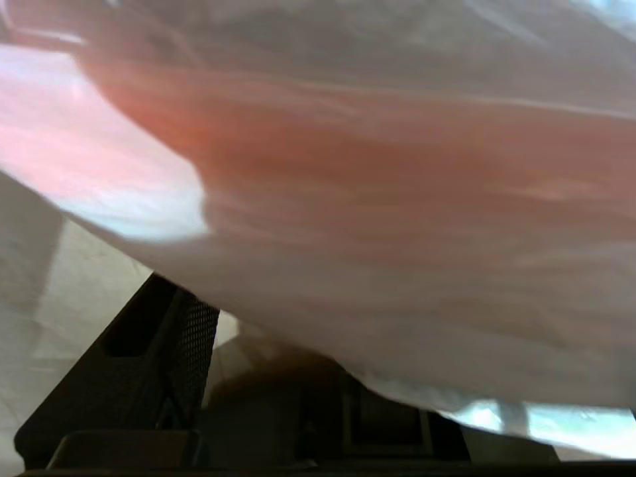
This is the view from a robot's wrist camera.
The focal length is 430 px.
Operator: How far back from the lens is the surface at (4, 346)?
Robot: 21.3 inches
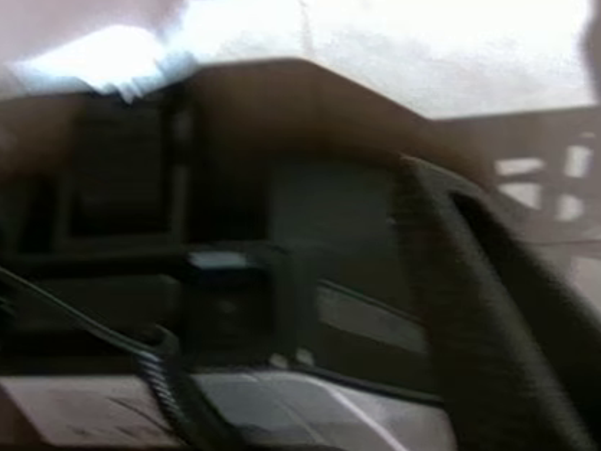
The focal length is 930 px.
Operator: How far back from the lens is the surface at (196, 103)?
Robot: 26.5 inches
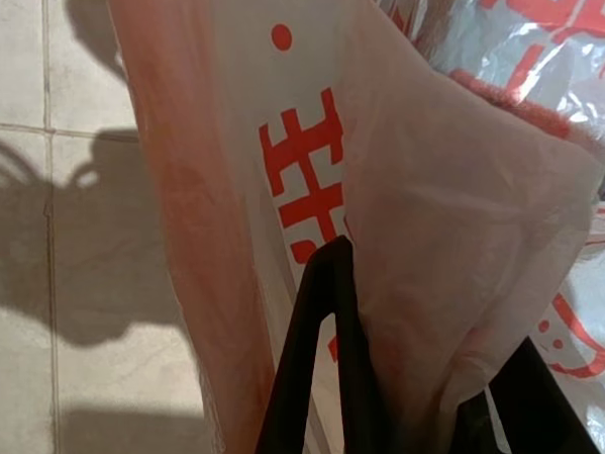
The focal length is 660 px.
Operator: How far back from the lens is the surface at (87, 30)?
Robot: 13.9 inches
